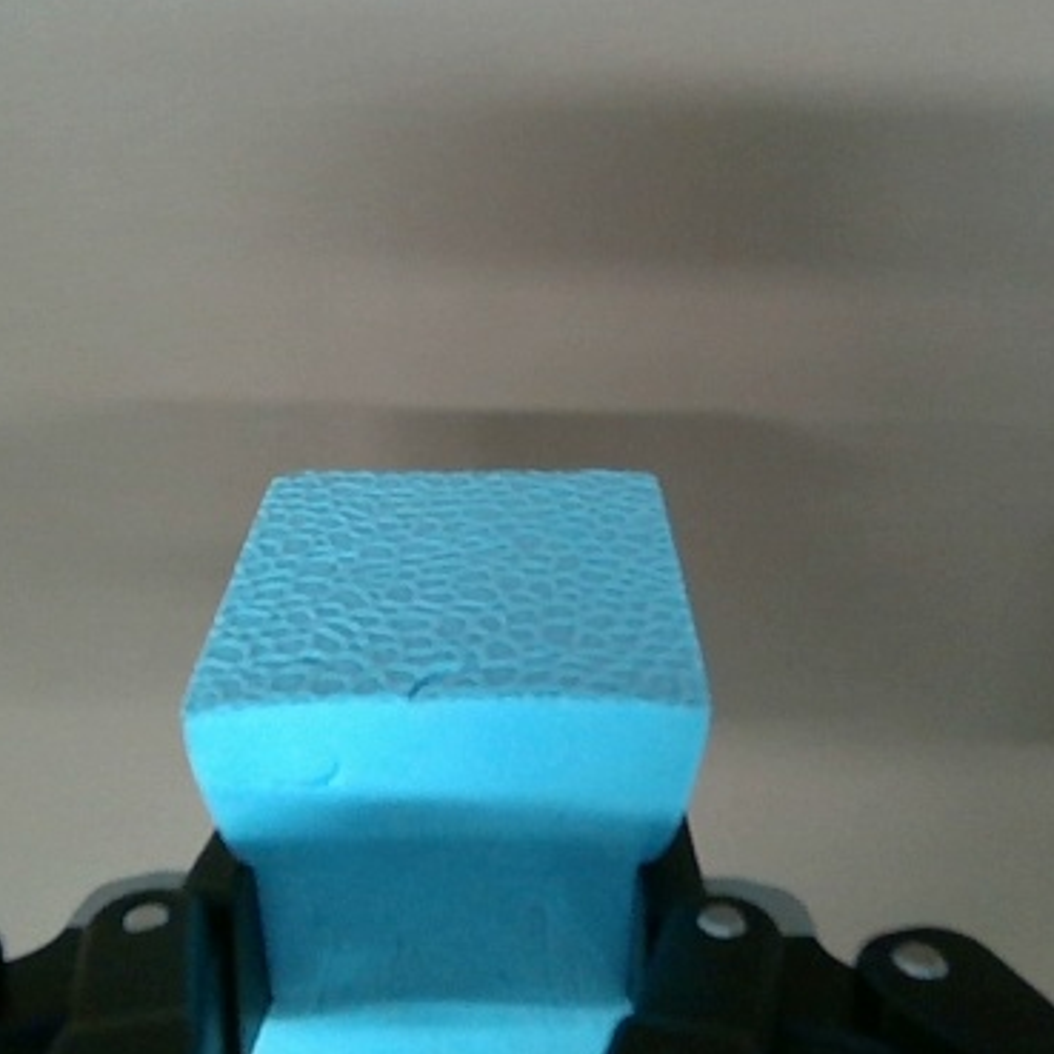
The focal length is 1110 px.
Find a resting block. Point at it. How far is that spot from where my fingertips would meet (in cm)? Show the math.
Where the fingertips would meet: pixel (468, 826), depth ~ 16.4 cm
Resting block: pixel (449, 712), depth ~ 11.7 cm
Forward = object depth - fingertip depth = 11.7 - 16.4 = -4.7 cm
Right of the fingertips ~ 0.1 cm
Down from the fingertips ~ -2.9 cm
Straight-line distance = sqrt(forward**2 + right**2 + down**2) = sqrt((-4.7)**2 + 0.1**2 + (-2.9)**2) = 5.5 cm
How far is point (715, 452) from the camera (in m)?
0.231
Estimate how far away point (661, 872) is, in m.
0.128
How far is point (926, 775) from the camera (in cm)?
26.5
